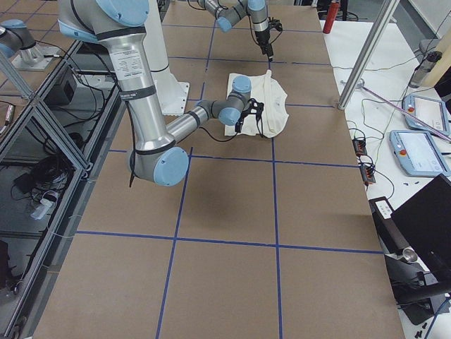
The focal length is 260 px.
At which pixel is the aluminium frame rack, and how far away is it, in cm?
(67, 108), 245.2 cm
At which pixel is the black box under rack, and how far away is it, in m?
(61, 93), 2.414 m
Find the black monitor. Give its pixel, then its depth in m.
(421, 227), 0.883 m
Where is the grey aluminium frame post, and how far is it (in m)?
(364, 61), 1.185 m
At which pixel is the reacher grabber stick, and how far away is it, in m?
(361, 85), 1.692 m
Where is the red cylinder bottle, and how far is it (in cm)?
(333, 10), 196.2 cm
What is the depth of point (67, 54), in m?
1.810
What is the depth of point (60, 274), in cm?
94.2
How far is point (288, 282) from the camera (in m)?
0.930
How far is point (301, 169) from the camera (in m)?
1.210
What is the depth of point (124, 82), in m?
0.644
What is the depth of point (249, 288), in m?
0.917
